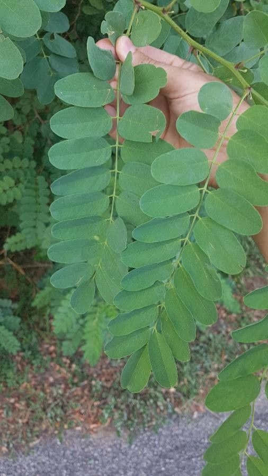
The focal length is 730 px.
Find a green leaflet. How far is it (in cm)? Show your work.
Pixel: (80, 153)
Endpoints: (48, 156), (111, 149)
Apparent size = √((111 - 48)² + (156 - 149)²) = 63 px
True size ≈ 4.6 cm
Distance = focal length · true size / apparent size = 730 · 4.6 / 63 = 53.3 cm
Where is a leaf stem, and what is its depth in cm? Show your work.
Pixel: (118, 119)
Endpoints: (110, 222), (135, 5)
Apparent size = √((135 - 110)² + (222 - 5)²) = 218 px
True size ≈ 16.2 cm
Distance = focal length · true size / apparent size = 730 · 16.2 / 218 = 54.2 cm
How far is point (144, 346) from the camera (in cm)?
54.4
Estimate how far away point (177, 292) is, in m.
0.52
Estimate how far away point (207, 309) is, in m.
0.52
